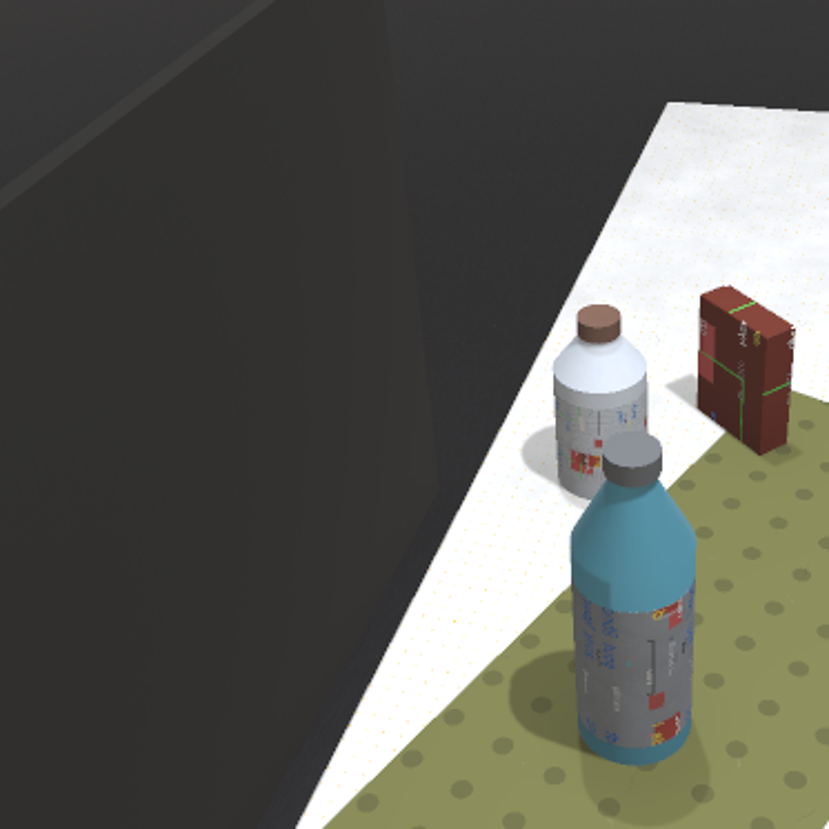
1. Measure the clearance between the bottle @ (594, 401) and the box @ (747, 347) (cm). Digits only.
7
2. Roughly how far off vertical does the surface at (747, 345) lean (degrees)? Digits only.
0
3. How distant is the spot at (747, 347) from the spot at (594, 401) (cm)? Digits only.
13
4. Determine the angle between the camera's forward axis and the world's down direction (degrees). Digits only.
54
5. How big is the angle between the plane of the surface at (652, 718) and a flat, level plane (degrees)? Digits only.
90
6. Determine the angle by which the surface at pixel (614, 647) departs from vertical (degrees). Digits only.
0
